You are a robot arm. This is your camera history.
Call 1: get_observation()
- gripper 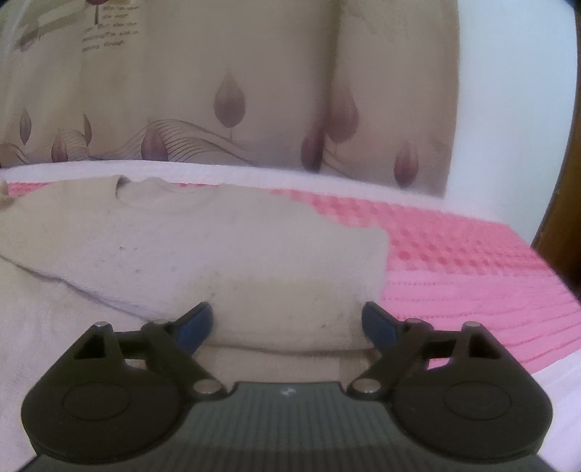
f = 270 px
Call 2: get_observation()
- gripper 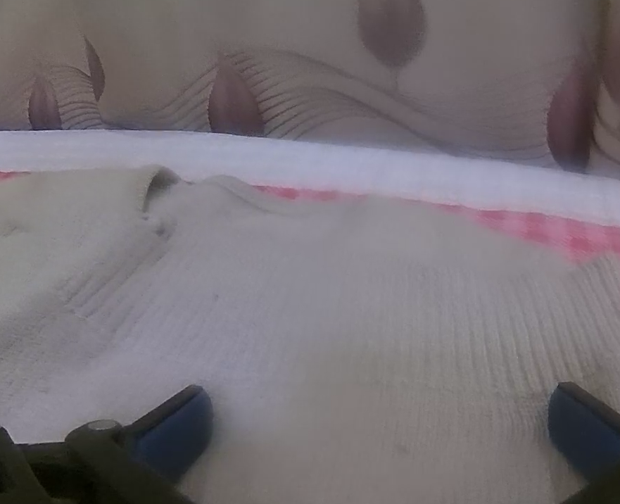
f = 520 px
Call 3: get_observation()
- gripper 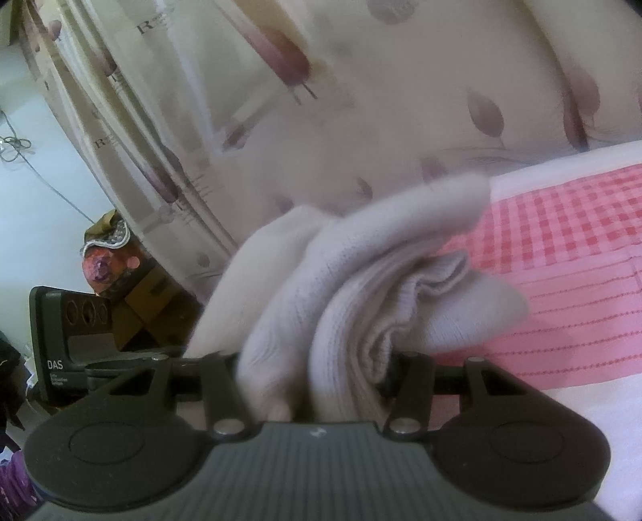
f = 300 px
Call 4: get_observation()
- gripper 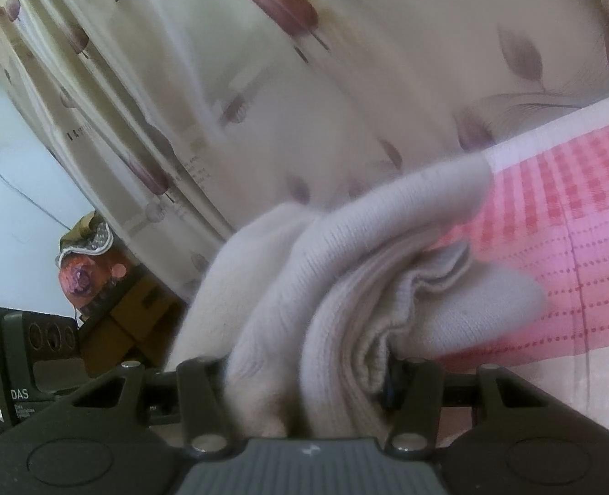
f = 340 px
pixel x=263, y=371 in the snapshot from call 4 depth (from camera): 8.8 centimetres
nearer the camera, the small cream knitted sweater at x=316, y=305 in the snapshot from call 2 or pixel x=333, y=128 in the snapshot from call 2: the small cream knitted sweater at x=316, y=305 in the snapshot from call 2
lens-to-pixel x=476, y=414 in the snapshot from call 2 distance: 12.9 centimetres
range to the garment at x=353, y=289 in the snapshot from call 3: 9.7 centimetres
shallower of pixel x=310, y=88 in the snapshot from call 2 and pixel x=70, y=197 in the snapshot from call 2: pixel x=70, y=197 in the snapshot from call 2
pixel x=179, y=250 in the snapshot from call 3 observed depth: 107.4 centimetres
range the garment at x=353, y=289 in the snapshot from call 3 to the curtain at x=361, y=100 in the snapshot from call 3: 46.1 centimetres
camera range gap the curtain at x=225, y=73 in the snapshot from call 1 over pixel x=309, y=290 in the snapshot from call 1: 18.1 centimetres
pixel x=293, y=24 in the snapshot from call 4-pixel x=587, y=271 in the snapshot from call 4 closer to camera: pixel x=587, y=271 in the snapshot from call 4
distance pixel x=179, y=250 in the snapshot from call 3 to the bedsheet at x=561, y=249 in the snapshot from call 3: 114.8 centimetres
